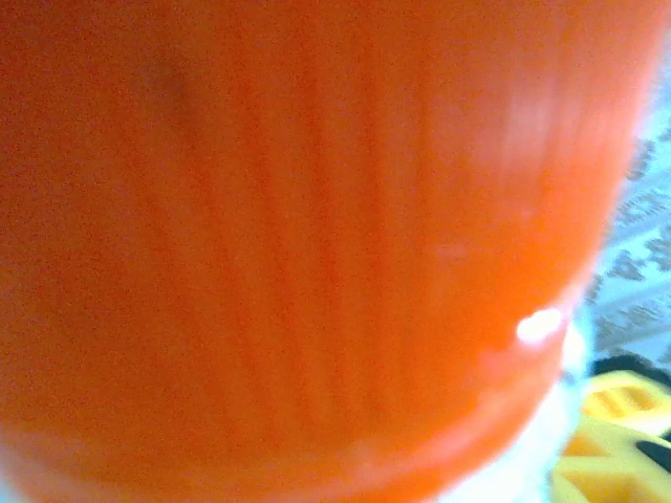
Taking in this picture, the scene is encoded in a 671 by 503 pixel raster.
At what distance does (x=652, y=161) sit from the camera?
1.747ft

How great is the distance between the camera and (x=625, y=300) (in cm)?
57.8

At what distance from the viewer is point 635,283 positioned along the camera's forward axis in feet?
1.869

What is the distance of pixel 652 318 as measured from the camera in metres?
0.561

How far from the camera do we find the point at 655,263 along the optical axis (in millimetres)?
554

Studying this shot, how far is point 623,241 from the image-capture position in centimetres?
56.9

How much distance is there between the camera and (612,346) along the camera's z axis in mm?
592
